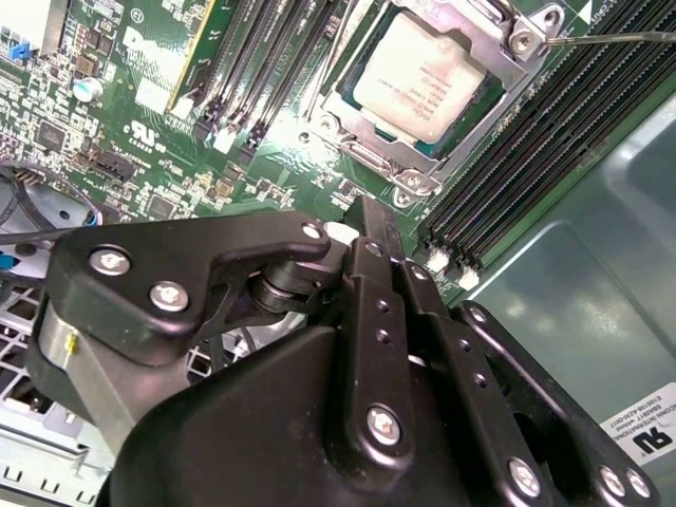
The spot at pixel (74, 334) or the spot at pixel (604, 151), which one's closer? Tell me briefly.
=> Closer: the spot at pixel (74, 334)
The spot at pixel (62, 54) or the spot at pixel (76, 296), which one's closer? Tell me briefly.
=> Closer: the spot at pixel (76, 296)
The spot at pixel (386, 116) or the spot at pixel (633, 277), which one's closer? Tell me briefly.
=> Closer: the spot at pixel (633, 277)
distance the metal-framed socket at (374, 164) and the spot at pixel (76, 296)
(in cm) Tell me briefly.
=> Close to 14.8 centimetres.
distance the spot at pixel (407, 101) and the spot at pixel (74, 334)
(in cm) Tell me briefly.
=> Around 14.8 centimetres.
Guess how far the metal-framed socket at (374, 164) is from the lens. (in cm) Tell me briefly.
=> The depth is 19.5 centimetres.
I want to know how far the spot at pixel (407, 101) is from the camera. (in cm) Tell me briefly.
=> About 17.4 centimetres.
